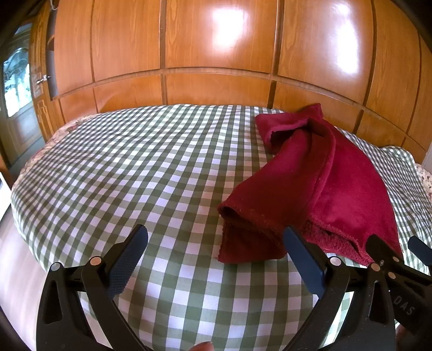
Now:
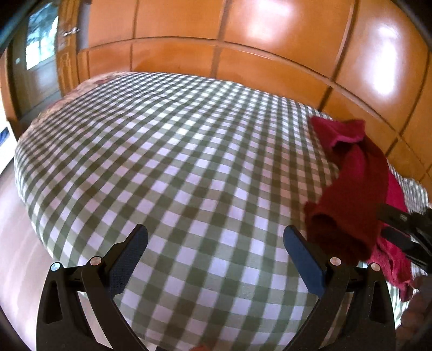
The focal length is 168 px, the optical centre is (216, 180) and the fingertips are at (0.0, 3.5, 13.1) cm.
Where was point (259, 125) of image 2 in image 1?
[195, 140]
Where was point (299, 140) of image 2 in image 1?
[236, 142]
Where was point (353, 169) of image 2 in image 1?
[283, 156]
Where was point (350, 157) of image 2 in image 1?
[285, 144]
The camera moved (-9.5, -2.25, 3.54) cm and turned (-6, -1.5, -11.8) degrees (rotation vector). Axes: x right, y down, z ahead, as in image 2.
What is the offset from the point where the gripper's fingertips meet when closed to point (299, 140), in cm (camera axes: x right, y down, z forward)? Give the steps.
Same point in image 1: (236, 142)
Lens distortion: too large to triangulate
Depth ≈ 29.6 cm
Right of the camera ≈ 16.5 cm
Down from the camera ≈ -8.1 cm
From the fingertips = (right, down, depth) - fingertips = (16.5, -8.1, 29.6) - (0.0, 3.5, 13.1) = (16.5, -11.6, 16.5) cm
Between the fingers? no
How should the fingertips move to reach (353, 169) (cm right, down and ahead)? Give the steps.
Same point in image 1: (283, 156)
Lens distortion: too large to triangulate
Depth ≈ 18.7 cm
Right of the camera ≈ 20.5 cm
Down from the camera ≈ -1.6 cm
From the fingertips = (right, down, depth) - fingertips = (20.5, -1.6, 18.7) - (0.0, 3.5, 13.1) = (20.5, -5.1, 5.6) cm
Between the fingers? no
